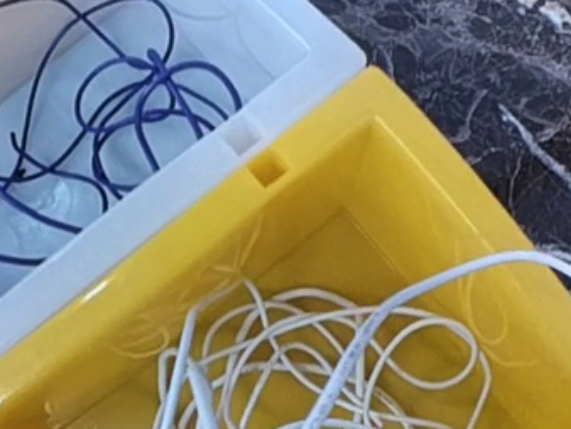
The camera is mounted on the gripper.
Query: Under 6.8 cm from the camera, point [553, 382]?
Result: no
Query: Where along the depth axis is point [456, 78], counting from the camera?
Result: 21.3 cm
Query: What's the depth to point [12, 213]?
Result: 19.7 cm
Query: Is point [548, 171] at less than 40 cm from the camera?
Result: yes
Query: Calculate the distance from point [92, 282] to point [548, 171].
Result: 16.9 cm
